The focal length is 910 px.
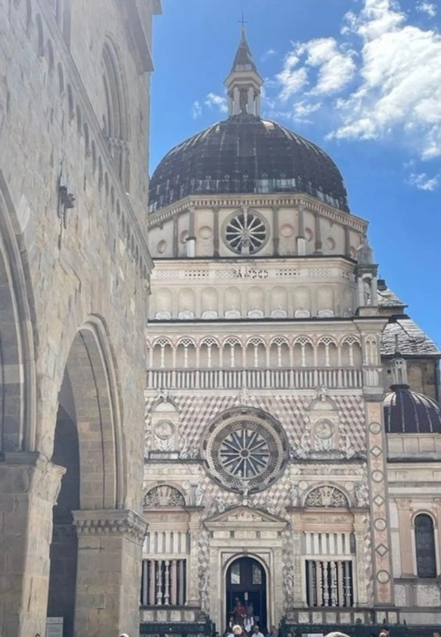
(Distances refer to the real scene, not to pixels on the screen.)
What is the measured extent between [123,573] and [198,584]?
17.0 metres

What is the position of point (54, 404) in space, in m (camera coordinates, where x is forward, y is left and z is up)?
(11.77, 2.14, -1.11)

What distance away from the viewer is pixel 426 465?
34688mm

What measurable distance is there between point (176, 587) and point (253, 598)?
2.78 m

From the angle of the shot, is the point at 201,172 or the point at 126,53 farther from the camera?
the point at 201,172

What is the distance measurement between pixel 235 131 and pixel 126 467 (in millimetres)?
27967

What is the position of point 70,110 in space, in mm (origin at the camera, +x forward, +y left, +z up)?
(12664, 2085, 2887)

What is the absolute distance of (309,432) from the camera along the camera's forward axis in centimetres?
3319

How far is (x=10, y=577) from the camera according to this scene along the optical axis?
10.4 metres

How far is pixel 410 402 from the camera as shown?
3725 cm

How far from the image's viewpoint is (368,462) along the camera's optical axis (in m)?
32.7

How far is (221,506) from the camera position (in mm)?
32656

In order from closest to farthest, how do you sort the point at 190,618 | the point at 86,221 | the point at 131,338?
the point at 86,221 < the point at 131,338 < the point at 190,618

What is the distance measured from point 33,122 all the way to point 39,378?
310 cm

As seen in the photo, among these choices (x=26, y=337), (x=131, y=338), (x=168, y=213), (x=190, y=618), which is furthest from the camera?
(x=168, y=213)

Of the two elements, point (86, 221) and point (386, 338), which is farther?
point (386, 338)

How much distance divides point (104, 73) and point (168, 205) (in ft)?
73.5

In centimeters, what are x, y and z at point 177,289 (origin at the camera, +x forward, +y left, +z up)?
(3572, 167, 114)

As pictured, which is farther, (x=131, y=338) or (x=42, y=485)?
(x=131, y=338)

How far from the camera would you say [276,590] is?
104ft

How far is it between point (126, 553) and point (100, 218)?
5814 mm

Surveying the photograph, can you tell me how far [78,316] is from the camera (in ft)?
43.4

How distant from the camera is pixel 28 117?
1084cm
